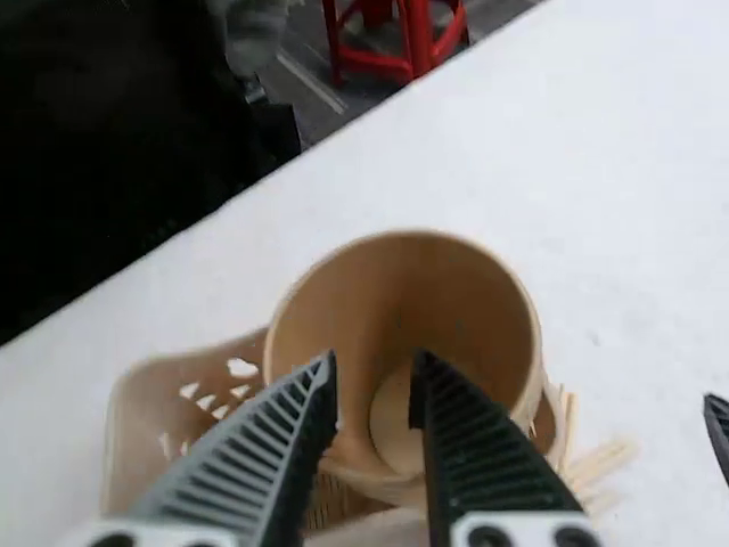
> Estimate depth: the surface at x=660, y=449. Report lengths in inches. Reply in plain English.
The z-distance from the camera to the surface at x=660, y=449 is 10.8 inches.
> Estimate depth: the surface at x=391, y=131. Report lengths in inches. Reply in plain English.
The z-distance from the camera to the surface at x=391, y=131 is 14.5 inches.
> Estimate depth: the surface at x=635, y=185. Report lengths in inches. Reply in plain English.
The z-distance from the camera to the surface at x=635, y=185 is 13.0 inches.
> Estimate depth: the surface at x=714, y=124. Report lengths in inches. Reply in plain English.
The z-distance from the camera to the surface at x=714, y=124 is 13.3 inches.
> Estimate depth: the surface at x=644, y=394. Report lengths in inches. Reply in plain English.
The z-distance from the camera to the surface at x=644, y=394 is 11.2 inches.
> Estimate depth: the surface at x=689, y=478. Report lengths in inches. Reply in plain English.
The z-distance from the camera to the surface at x=689, y=478 is 10.5 inches.
